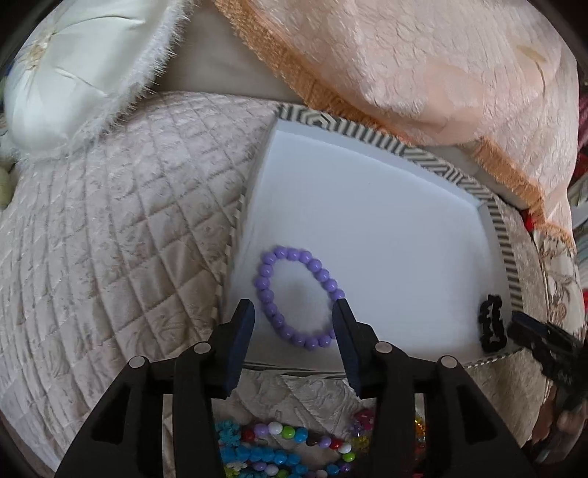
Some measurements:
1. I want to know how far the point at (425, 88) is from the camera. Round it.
Estimated at 20 cm.
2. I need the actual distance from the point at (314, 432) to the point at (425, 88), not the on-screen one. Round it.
That's roughly 37 cm.
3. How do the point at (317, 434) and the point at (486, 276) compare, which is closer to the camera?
Should be the point at (317, 434).
